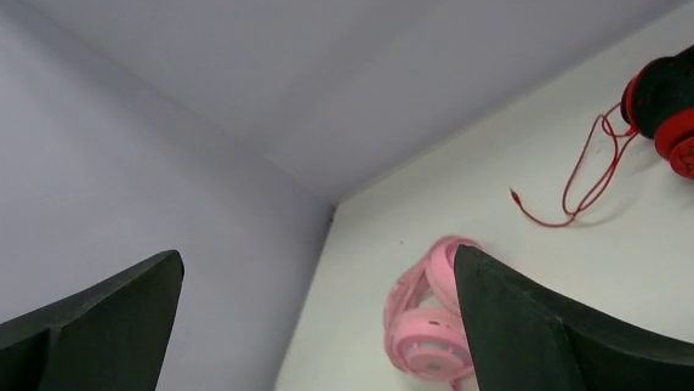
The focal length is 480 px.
| the earcup seen at (664, 89) width (real) | 9.2cm. |
| camera range to the earcup seen at (664, 89) | 49.7cm. |
| depth of the pink headphones | 52.9cm. |
